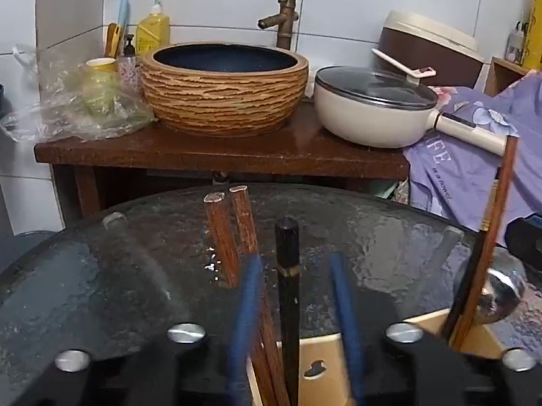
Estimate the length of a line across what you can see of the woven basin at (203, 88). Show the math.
Physical size ≈ 34.1 cm
Opposite edges: (142, 87), (303, 92)
Apparent size = √((303 − 142)² + (92 − 87)²) = 161 px
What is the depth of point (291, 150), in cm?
75.7
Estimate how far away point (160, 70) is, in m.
0.695
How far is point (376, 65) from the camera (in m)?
1.133
